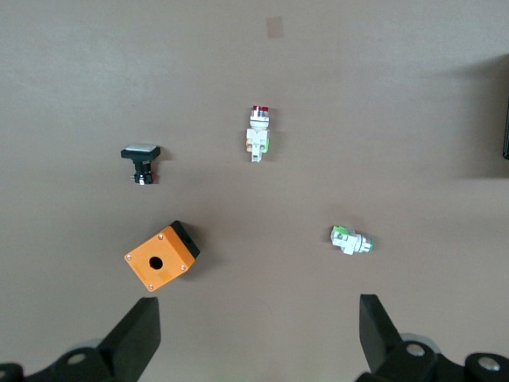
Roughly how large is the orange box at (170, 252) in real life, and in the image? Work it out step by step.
Real size ~ 9.7 cm
Opposite edges: (137, 275), (190, 239)
Apparent size = sqrt((190 - 137)**2 + (275 - 239)**2) = 64 px
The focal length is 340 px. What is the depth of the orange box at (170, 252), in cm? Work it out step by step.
Distance = focal length * real size / apparent size = 340 * 9.7 / 64 = 51.5 cm
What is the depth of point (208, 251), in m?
0.58
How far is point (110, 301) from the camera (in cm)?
61.6
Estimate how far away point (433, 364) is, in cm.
9.9
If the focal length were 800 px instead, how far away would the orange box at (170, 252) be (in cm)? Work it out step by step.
Distance = focal length * real size / apparent size = 800 * 9.7 / 64 = 121.2 cm
